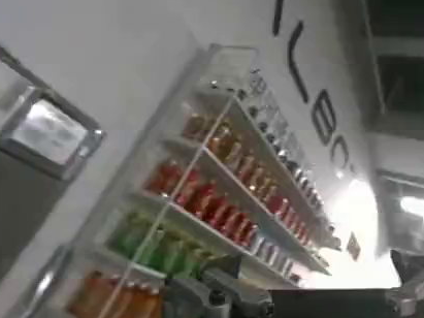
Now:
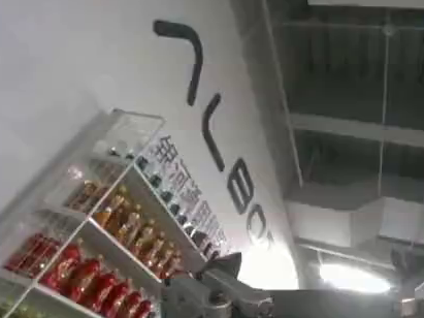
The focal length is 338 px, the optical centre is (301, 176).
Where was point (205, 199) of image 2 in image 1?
[292, 131]
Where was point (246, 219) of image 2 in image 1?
[329, 150]
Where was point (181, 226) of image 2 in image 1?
[276, 155]
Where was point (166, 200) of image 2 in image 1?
[263, 131]
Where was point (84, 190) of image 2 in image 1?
[194, 122]
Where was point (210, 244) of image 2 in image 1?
[301, 172]
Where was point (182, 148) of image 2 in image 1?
[269, 80]
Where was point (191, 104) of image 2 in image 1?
[276, 35]
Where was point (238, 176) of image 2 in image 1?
[322, 107]
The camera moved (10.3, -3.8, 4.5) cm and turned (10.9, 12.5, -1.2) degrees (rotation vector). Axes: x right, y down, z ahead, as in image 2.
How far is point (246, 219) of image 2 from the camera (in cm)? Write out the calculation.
Match in image 1: (329, 150)
Lens distortion: small
Without the rotation = (329, 150) rotated by (-10.9, -12.5, 1.2) degrees = (255, 215)
Shift in x = 255 − 246 = 9 px, too small to triangulate
Depth by eye ≈ 367.2 cm
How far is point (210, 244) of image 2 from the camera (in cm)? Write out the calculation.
Match in image 1: (301, 172)
Lens distortion: small
Without the rotation = (301, 172) rotated by (-10.9, -12.5, 1.2) degrees = (225, 237)
Shift in x = 225 − 210 = 15 px
Pixels from centre = 225 − 301 = -76 px
Depth = (focal length × move right − pixels from centre × move ahead) / shift = (338 × 10.3 − (-76) × 4.5) / 15 = (3481.4 − (-342)) / 15 = 3823.4 / 15 = 254.9 cm
